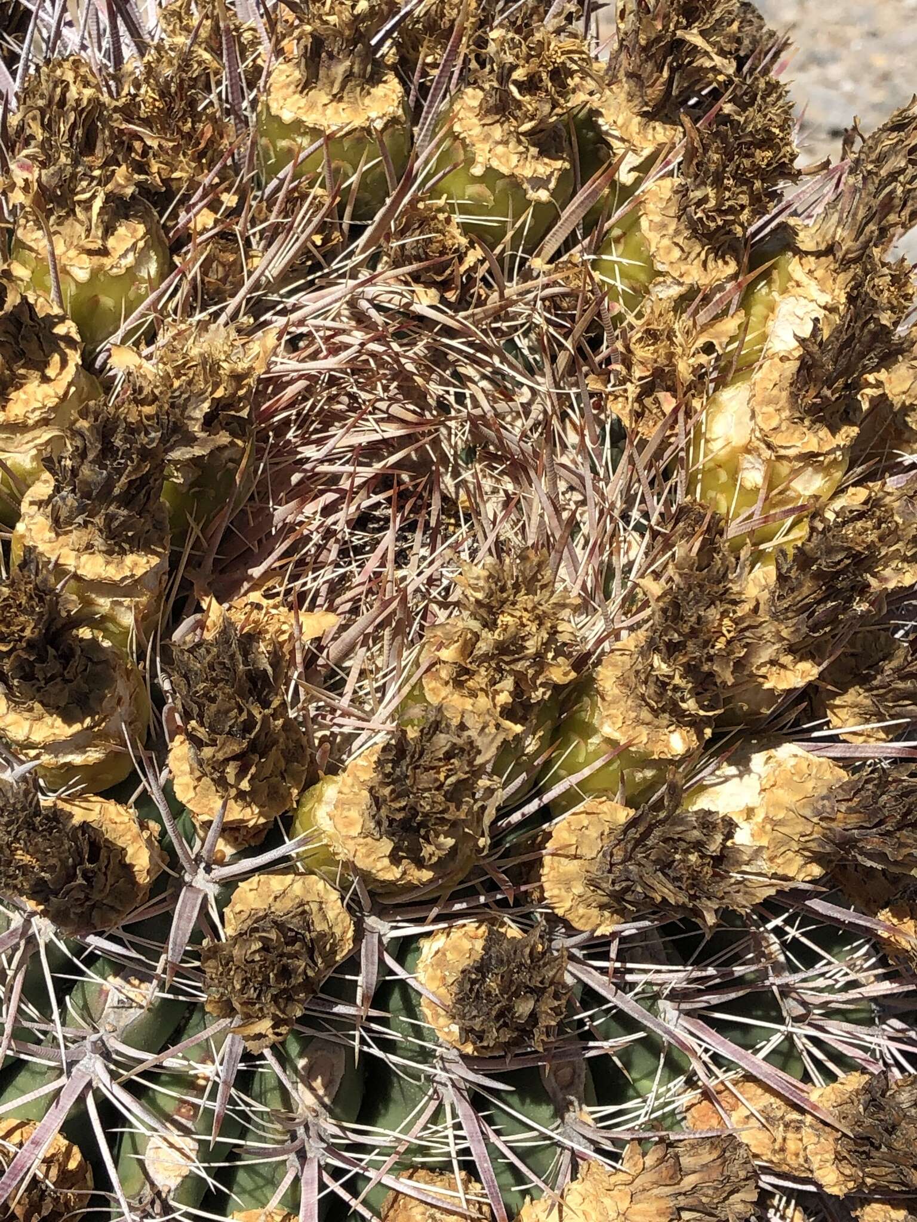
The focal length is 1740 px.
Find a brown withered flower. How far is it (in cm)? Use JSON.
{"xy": [103, 514], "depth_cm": 34.0}
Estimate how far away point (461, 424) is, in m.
0.406
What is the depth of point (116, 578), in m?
0.345
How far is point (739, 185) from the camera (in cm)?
39.4
